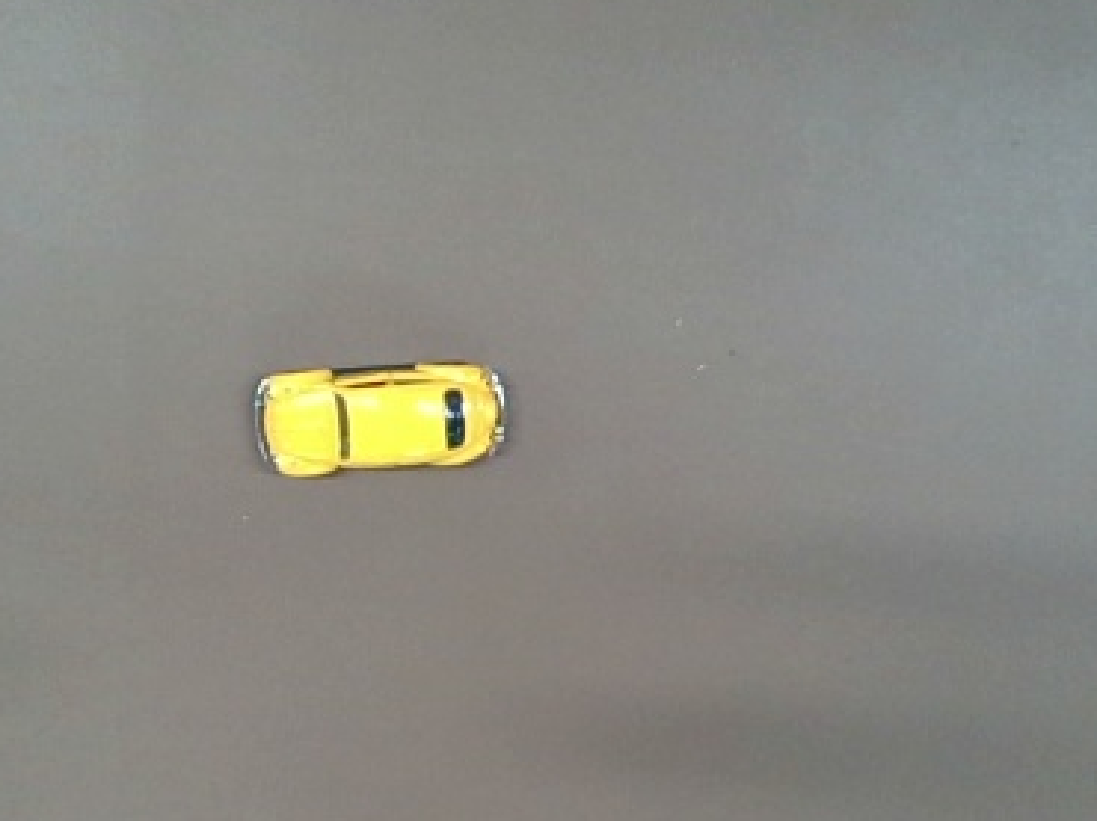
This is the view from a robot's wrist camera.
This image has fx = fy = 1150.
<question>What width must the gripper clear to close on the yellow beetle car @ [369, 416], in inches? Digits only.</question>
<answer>1.8</answer>
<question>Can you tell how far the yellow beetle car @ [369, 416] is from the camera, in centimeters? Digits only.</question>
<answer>49.8</answer>
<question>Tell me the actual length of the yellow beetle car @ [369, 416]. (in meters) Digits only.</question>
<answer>0.113</answer>
